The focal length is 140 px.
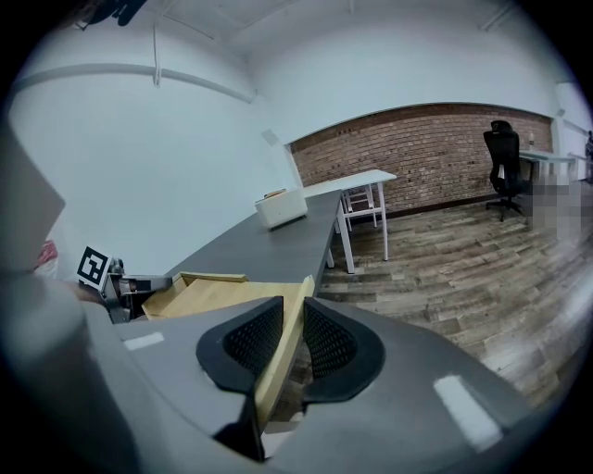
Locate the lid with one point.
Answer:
[279,356]

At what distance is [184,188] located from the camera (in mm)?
699

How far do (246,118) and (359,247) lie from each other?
76.88 inches

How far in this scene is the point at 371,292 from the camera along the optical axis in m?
0.925

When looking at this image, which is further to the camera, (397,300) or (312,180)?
(312,180)

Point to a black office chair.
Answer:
(505,168)

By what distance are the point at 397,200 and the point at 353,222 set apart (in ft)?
2.310

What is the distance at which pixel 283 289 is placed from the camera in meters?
0.141

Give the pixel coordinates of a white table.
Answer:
[356,180]

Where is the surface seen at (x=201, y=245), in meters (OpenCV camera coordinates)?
(-0.577, 0.072, 0.758)

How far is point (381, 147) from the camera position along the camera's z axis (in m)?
1.421

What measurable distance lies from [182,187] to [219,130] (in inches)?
26.21

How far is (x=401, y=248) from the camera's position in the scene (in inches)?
46.28

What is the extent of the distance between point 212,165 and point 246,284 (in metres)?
1.092

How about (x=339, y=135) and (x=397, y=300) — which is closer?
(x=397, y=300)

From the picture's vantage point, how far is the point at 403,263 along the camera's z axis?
39.91 inches

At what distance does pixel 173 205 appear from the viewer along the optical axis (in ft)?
2.072

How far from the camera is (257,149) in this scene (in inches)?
55.71

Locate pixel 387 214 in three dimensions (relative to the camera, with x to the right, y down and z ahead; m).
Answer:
(1.283, -0.278, 1.751)

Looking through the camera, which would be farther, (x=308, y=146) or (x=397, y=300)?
(x=308, y=146)
